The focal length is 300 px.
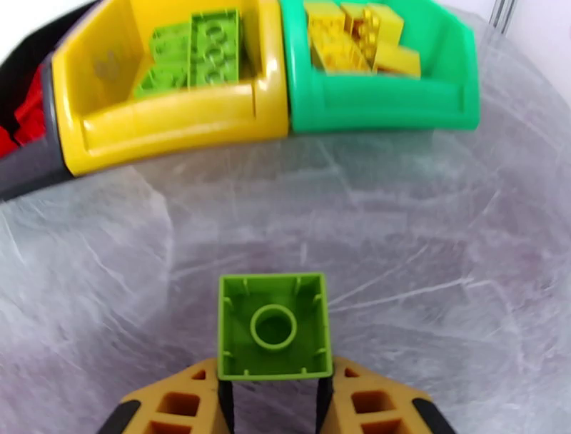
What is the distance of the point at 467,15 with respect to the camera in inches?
13.11

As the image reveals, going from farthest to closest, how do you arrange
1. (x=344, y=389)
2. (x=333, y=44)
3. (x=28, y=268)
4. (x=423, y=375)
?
(x=333, y=44) > (x=28, y=268) > (x=423, y=375) > (x=344, y=389)

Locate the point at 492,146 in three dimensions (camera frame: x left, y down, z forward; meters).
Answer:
(-0.164, -0.058, 0.175)

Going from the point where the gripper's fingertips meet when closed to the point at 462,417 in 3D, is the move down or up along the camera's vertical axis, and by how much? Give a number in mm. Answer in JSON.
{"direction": "down", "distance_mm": 45}

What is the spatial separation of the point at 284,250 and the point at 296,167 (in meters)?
0.05

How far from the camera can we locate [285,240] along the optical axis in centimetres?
14.3

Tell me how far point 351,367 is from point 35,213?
8.19 inches

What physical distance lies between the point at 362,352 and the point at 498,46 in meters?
0.47

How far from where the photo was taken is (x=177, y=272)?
136 mm

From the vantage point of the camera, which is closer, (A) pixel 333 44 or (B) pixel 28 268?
(B) pixel 28 268

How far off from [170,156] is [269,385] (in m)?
0.14

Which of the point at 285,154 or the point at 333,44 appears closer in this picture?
the point at 285,154

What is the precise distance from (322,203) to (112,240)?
4.48 inches

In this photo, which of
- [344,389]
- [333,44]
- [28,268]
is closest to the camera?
[344,389]

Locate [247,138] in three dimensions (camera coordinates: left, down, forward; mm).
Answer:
(14, -40, 138)

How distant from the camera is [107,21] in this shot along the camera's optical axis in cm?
14.6

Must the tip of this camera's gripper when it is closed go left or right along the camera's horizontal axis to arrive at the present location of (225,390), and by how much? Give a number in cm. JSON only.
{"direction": "left", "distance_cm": 1.7}

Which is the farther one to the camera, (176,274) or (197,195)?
(197,195)

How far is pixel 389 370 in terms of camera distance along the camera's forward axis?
11.3cm

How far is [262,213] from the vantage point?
0.490ft

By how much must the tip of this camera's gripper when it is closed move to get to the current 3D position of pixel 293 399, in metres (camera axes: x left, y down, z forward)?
(-0.005, 0.025, 0.018)

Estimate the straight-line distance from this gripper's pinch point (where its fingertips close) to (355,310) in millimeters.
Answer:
50

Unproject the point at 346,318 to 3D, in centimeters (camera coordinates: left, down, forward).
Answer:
(-3.1, 4.2, 12.5)

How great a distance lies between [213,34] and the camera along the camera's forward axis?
161 millimetres

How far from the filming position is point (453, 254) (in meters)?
0.14

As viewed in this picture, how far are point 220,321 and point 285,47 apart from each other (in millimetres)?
119

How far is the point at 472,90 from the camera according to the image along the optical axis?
0.14 m
